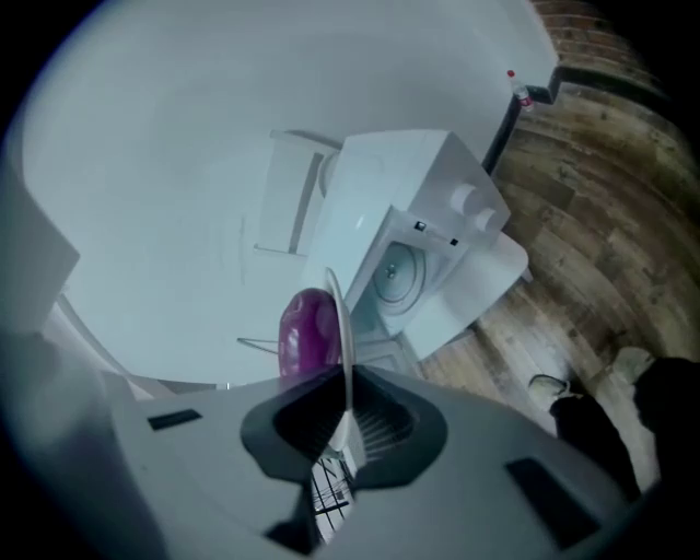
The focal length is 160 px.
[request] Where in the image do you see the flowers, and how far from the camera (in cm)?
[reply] flowers not visible
[request] I'd like to know the distance between the spot at <464, 154> and the spot at <314, 174>.
[reply] 36.0 centimetres
[request] Is the spot at <233, 288> more distant from the camera than 120 centimetres?
[reply] no
[request] Check whether the camera can see an eggplant.
[reply] yes
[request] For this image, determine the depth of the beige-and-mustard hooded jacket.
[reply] not in the image
